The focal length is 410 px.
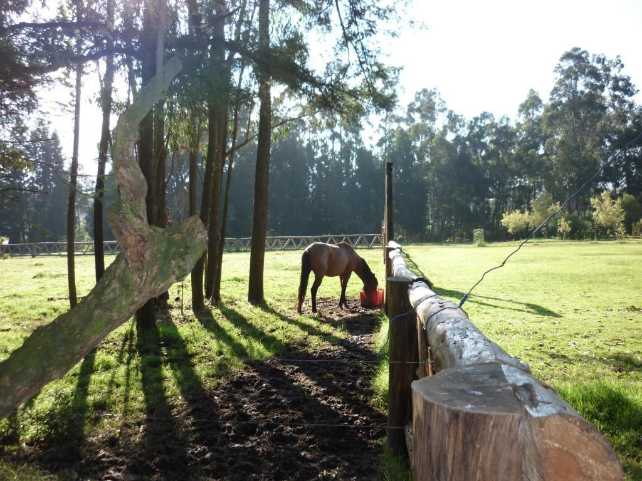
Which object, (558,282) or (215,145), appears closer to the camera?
(215,145)

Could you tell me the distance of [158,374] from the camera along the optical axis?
4.41 meters

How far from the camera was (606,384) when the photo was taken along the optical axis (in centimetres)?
347

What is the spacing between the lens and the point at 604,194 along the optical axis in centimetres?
3030

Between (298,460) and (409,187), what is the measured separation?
43.2m

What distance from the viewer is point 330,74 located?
252 inches

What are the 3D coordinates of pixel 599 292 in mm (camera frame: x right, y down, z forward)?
(5720, 1064, 8477)

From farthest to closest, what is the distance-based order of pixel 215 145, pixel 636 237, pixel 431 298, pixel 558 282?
pixel 636 237, pixel 558 282, pixel 215 145, pixel 431 298

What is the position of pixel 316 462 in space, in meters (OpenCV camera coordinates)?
(-0.03, 1.54, 2.86)

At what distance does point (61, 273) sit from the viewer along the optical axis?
13.2m

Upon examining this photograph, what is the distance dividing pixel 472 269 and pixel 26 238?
40742 millimetres

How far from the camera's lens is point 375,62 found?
6477 millimetres

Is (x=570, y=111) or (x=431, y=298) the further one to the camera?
(x=570, y=111)

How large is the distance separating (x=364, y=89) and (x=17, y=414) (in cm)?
607

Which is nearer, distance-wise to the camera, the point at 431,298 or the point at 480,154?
the point at 431,298

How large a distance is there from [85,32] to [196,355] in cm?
380

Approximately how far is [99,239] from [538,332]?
652cm

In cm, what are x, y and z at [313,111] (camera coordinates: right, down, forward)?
(-13, -229, 729)

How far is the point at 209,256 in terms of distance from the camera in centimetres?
770

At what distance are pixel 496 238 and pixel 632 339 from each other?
39.2 m

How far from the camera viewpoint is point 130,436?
3.19 meters

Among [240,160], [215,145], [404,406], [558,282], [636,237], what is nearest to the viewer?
[404,406]

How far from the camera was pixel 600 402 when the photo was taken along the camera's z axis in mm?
3219
